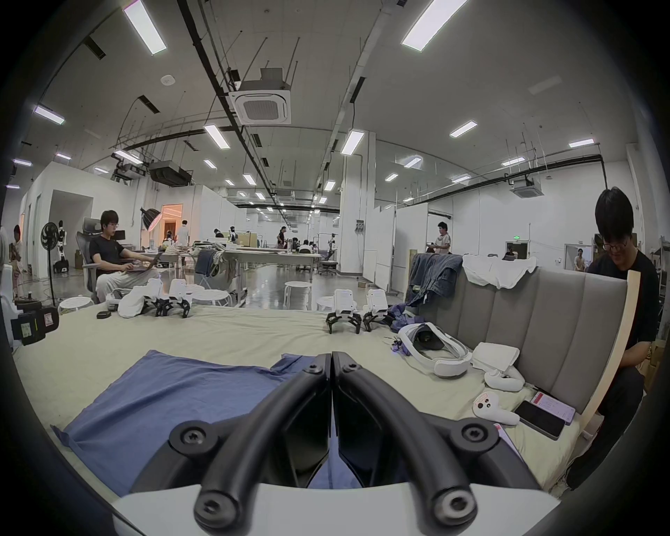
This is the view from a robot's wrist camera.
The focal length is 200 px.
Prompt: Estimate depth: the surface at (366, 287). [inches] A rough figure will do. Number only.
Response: 180

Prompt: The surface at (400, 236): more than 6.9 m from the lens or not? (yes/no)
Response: no

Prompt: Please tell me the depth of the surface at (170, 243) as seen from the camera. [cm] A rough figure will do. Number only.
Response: 220

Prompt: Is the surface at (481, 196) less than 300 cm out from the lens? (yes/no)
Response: no

